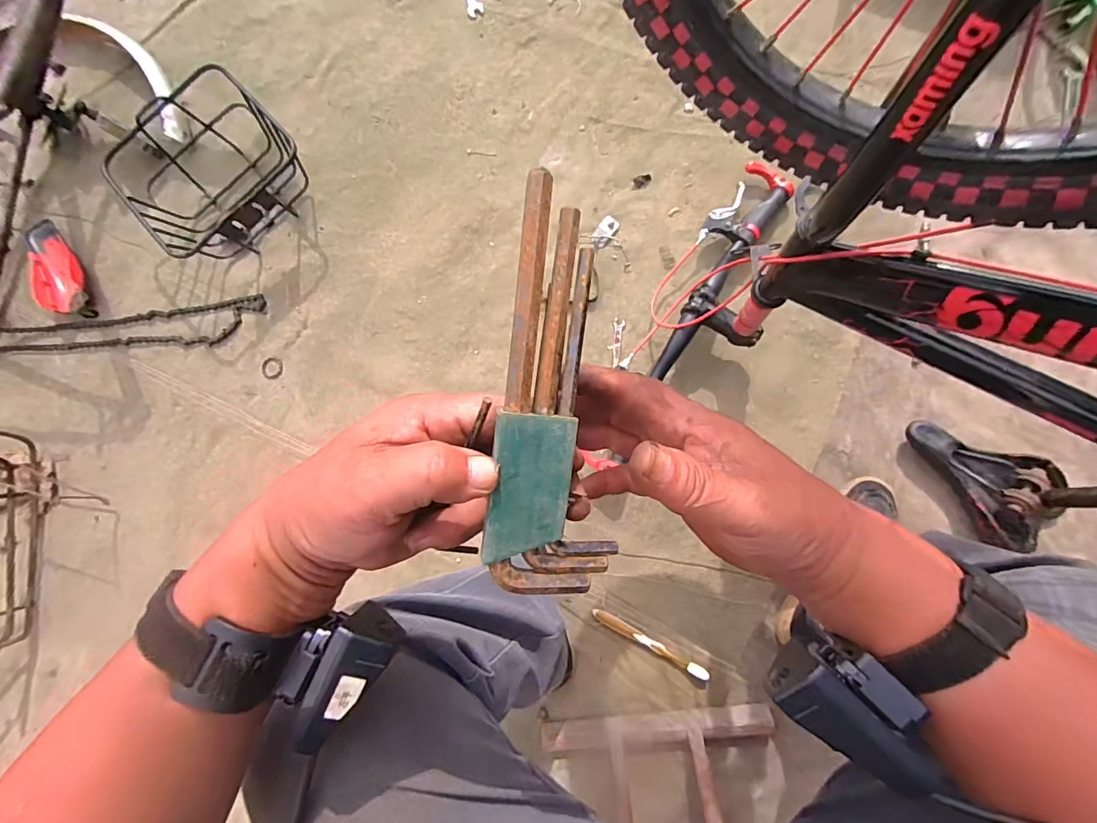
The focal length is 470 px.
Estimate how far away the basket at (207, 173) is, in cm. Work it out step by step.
Endpoints: (141, 109), (254, 249)
Real span: about 30.0 cm
Apparent span = sqrt((254 - 141)^2 + (249 - 109)^2) = 180 px
Distance = focal length * real span / apparent span = 470 * 30.0 / 180 = 78.3 cm
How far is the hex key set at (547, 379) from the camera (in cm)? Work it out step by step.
Endpoints: (550, 173), (502, 589)
Real span: about 18.8 cm
Apparent span = sqrt((550 - 502)^2 + (589 - 173)^2) = 419 px
Distance = focal length * real span / apparent span = 470 * 18.8 / 419 = 21.1 cm
